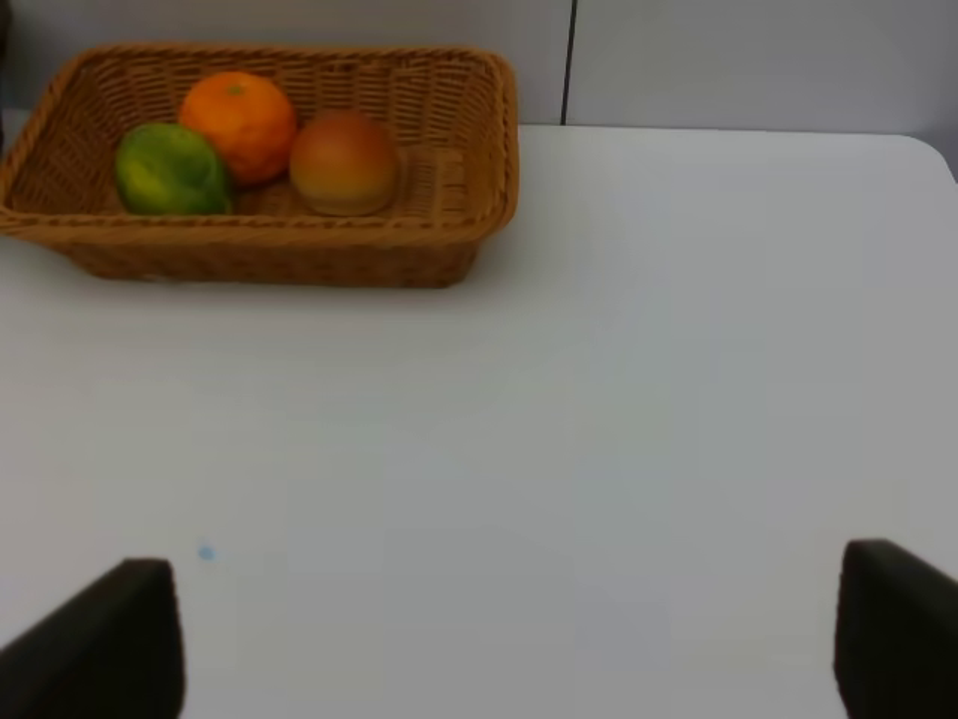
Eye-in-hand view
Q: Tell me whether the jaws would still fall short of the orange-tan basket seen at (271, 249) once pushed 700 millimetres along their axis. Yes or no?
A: No
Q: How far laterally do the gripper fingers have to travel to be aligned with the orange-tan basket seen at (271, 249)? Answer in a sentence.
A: The TCP must translate sideways to align with the orange-tan basket seen at (271, 249), by 118 millimetres to the left.
